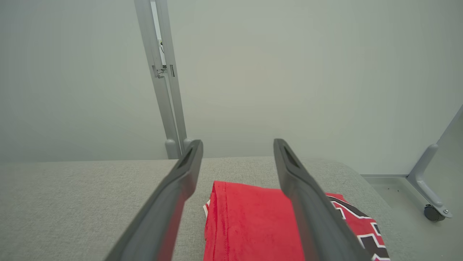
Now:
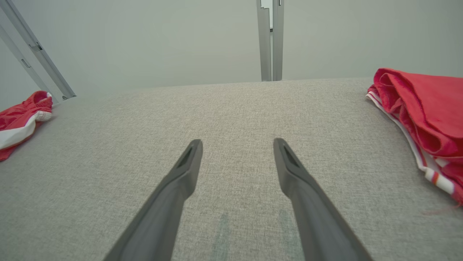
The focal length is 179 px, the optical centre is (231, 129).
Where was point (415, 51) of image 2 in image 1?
[291, 118]
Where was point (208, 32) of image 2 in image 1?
[103, 92]
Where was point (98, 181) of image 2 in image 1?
out of view
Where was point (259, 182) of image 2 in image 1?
out of view
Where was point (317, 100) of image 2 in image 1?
hidden
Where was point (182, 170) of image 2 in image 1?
on the gripper
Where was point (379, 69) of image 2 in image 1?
[213, 182]
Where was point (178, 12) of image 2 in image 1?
[66, 71]
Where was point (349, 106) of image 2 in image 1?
[186, 220]
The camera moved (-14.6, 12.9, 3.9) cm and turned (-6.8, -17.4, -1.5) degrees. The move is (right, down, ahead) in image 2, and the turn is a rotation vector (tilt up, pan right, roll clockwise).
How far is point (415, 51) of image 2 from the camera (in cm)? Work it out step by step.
Same point in image 1: (291, 118)
Lens distortion: too large to triangulate
Estimated depth ~ 49.7 cm
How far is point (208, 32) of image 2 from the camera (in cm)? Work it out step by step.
Same point in image 1: (103, 92)
Lens distortion: small
Without the rotation = (103, 92) rotated by (6.8, 17.4, 1.5) degrees = (171, 74)
Parallax in y = 74 - 32 = 42 px
Pixels from centre = 74 - 129 = -55 px
Depth = (focal length * move down - pixels from centre * move ahead) / parallax = (179 * 12.9 - (-55) * 3.9) / 42 = (2309.1 - (-214.5)) / 42 = 2523.6 / 42 = 60.1 cm
